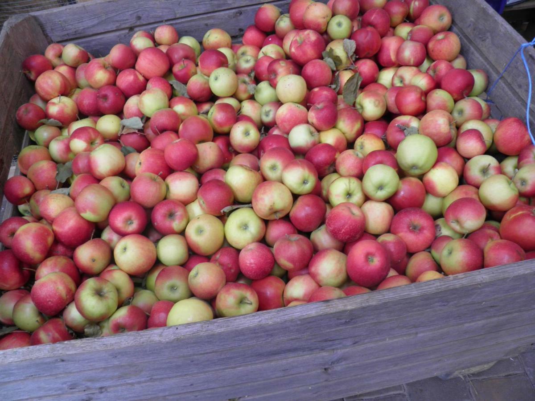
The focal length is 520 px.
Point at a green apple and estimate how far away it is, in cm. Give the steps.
Position in the image: (189, 312)
Edges: (167, 316), (211, 308)
Span in pixels = sqrt((211 - 167)**2 + (316 - 308)**2) = 45 px
True span ~ 6.6 cm
Depth = focal length * true span / span in pixels = 520 * 6.6 / 45 = 76.3 cm
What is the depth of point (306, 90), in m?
1.081
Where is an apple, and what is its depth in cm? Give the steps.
Position in the image: (367, 263)
Edges: (366, 286), (369, 240)
Span in pixels = sqrt((369 - 366)**2 + (286 - 240)**2) = 46 px
True span ~ 7.0 cm
Depth = focal length * true span / span in pixels = 520 * 7.0 / 46 = 79.1 cm
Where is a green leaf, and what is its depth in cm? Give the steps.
Position in the image: (351, 88)
Edges: (347, 102), (357, 72)
Span in pixels = sqrt((357 - 347)**2 + (102 - 72)**2) = 32 px
True span ~ 6.5 cm
Depth = focal length * true span / span in pixels = 520 * 6.5 / 32 = 105.6 cm
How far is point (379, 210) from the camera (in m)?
0.880
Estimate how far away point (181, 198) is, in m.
0.937
